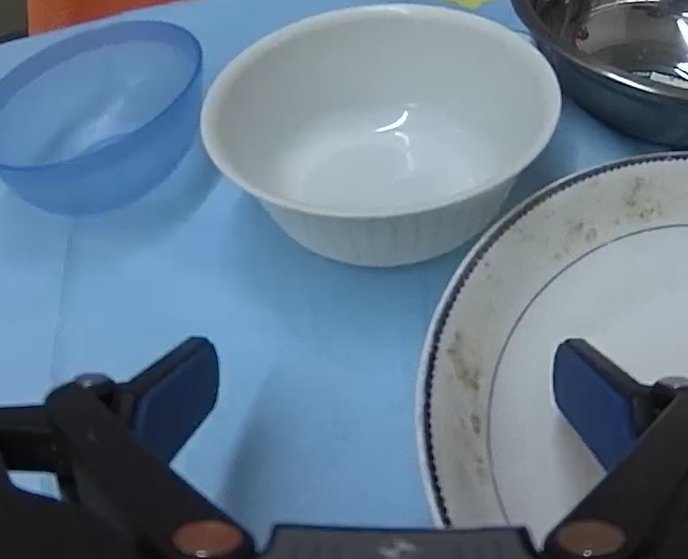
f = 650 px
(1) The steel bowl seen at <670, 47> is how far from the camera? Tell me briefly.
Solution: Estimated at 25.6 cm.
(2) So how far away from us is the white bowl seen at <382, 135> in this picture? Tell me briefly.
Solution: It's 24.9 cm away.
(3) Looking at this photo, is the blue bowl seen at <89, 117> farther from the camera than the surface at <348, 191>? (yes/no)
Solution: yes
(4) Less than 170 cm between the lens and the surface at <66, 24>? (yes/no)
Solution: yes
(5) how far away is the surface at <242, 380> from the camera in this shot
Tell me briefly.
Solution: I'd say 19.3 cm.
